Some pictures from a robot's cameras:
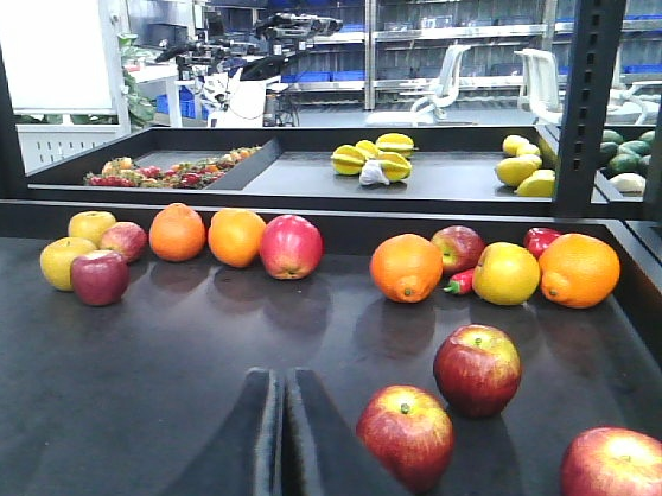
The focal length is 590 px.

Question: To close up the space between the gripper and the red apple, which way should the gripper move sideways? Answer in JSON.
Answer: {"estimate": "right"}

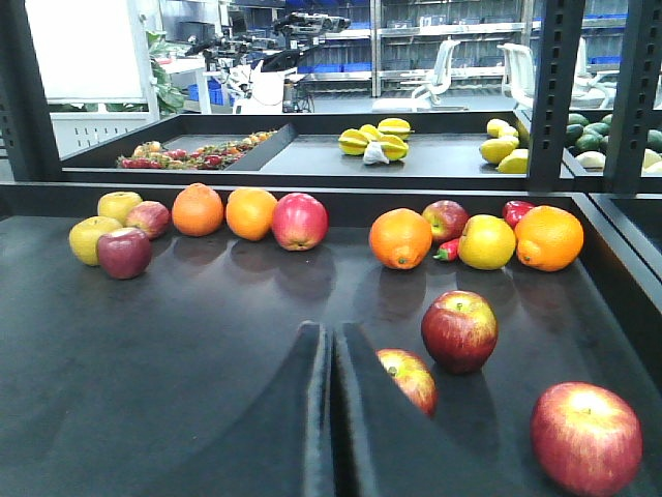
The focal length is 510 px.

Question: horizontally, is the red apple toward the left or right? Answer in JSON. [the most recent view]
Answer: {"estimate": "right"}

